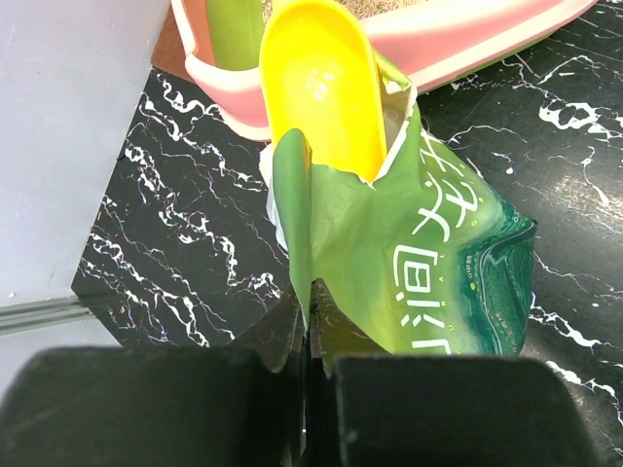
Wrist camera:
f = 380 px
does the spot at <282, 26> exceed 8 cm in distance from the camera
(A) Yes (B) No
(A) Yes
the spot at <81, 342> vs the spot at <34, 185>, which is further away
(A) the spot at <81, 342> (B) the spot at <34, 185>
(A) the spot at <81, 342>
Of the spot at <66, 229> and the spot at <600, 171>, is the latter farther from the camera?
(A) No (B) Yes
(A) No
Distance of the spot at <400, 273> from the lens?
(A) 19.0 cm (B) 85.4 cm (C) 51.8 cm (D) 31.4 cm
(A) 19.0 cm
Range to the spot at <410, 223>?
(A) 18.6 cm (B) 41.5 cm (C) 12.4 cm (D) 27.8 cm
(A) 18.6 cm
